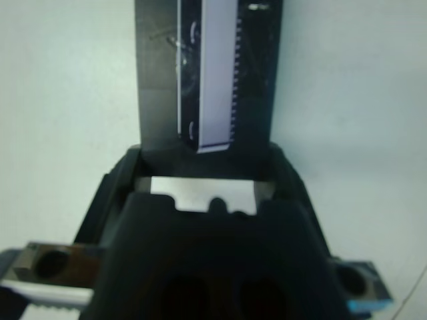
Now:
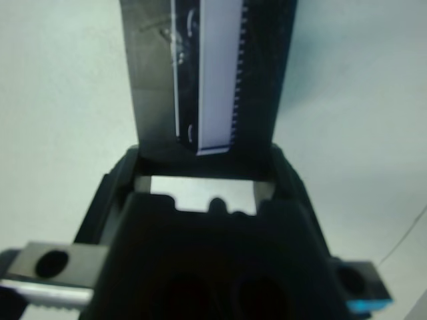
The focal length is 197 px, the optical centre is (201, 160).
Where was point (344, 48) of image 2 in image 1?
[345, 104]
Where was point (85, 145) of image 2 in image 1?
[83, 134]
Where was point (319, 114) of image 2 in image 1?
[318, 159]
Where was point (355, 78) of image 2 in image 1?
[353, 132]
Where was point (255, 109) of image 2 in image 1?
moved
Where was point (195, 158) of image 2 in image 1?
[195, 156]
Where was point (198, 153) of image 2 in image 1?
[198, 151]
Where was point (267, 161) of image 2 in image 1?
on the gripper
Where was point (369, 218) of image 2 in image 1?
hidden
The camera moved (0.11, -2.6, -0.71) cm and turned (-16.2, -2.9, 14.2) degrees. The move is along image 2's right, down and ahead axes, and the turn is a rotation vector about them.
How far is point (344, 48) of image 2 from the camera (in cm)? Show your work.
In image 1: (345, 104)
Lens distortion: small
With the camera's turn undone = (345, 104) rotated by (16.2, 2.9, -14.2) degrees = (357, -12)
Parallax in y = -12 - 48 = -60 px
Pixels from centre = -12 - 160 = -172 px
Depth = (focal length * move down - pixels from centre * move ahead) / parallax = (197 * (-2.6) - (-172) * (-0.71)) / (-60) = (-512.2 - 122.12) / (-60) = -634.32 / (-60) = 10.6 cm
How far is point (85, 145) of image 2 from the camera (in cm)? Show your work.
In image 1: (83, 134)
Lens distortion: small
With the camera's turn undone = (83, 134) rotated by (16.2, 2.9, -14.2) degrees = (80, 107)
Parallax in y = 107 - 145 = -38 px
Pixels from centre = 107 - 160 = -53 px
Depth = (focal length * move down - pixels from centre * move ahead) / parallax = (197 * (-2.6) - (-53) * (-0.71)) / (-38) = (-512.2 - 37.63) / (-38) = -549.83 / (-38) = 14.5 cm
